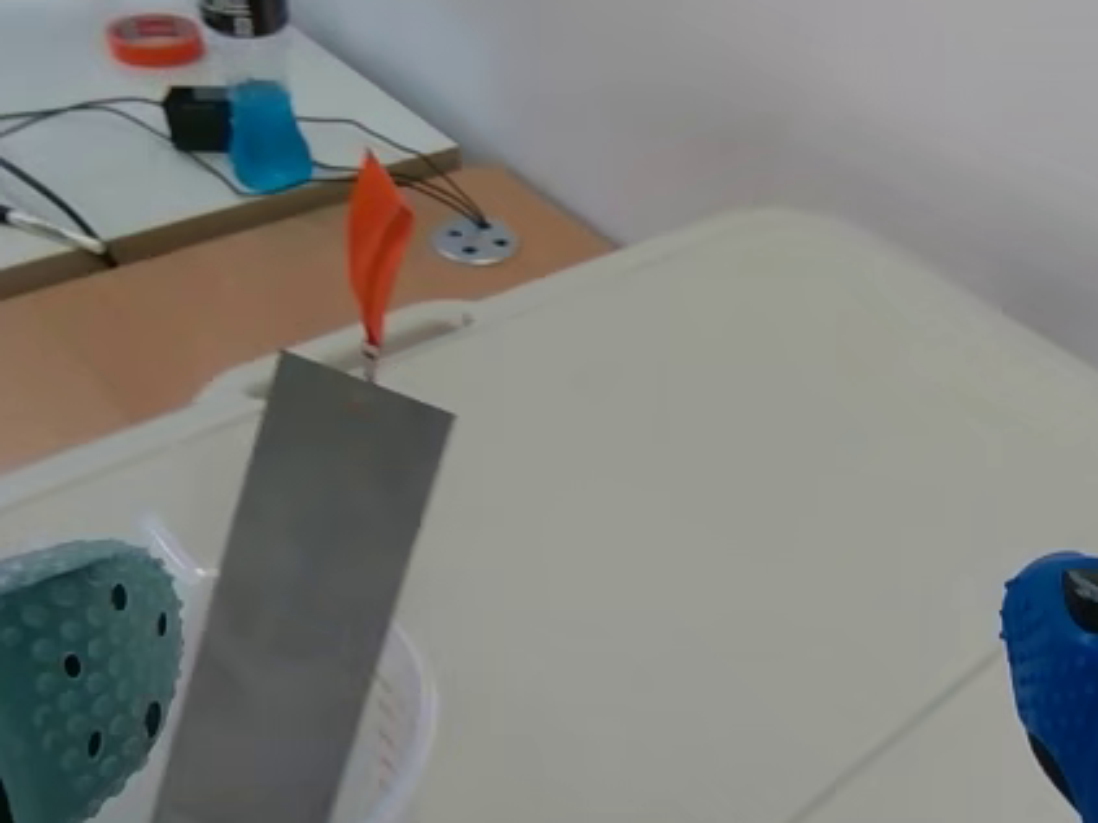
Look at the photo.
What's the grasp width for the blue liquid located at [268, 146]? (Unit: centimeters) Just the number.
6.1
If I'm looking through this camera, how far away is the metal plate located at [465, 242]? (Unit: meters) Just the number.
0.903
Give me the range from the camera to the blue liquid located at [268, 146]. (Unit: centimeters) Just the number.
88.2
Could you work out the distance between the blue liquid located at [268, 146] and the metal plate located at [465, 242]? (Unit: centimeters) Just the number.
18.8
